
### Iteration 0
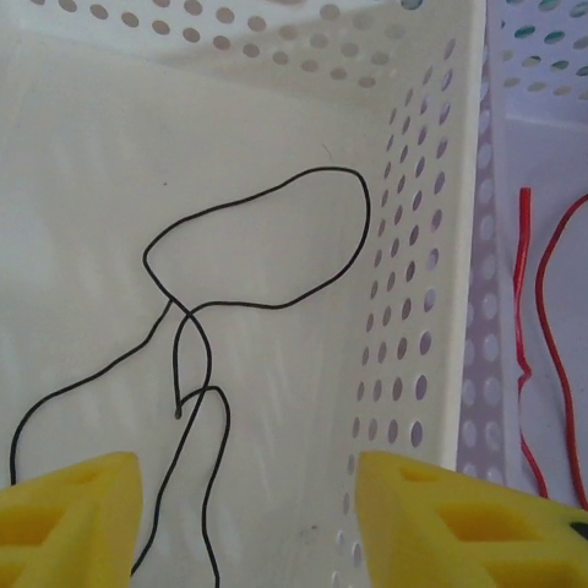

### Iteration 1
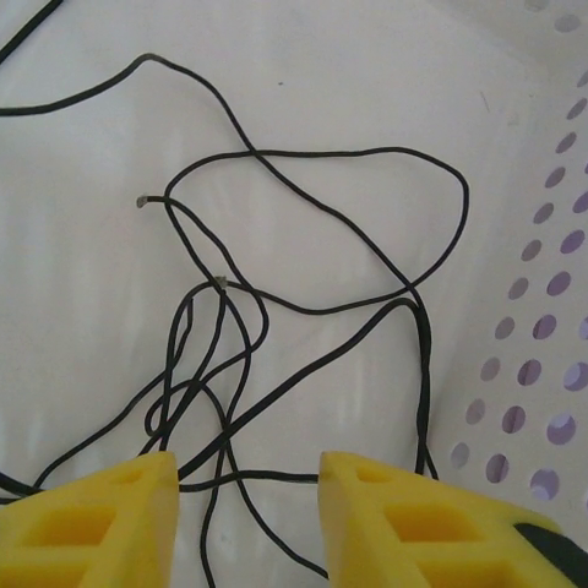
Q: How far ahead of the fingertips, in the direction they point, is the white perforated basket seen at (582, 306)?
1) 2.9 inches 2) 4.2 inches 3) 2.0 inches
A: 3)
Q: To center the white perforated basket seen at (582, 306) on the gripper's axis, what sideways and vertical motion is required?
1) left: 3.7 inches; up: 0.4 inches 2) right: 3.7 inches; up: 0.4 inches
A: 2)
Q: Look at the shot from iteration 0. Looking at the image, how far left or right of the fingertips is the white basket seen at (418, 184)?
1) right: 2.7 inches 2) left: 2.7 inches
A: 1)
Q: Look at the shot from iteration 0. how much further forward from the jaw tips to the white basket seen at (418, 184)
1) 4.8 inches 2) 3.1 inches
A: 1)
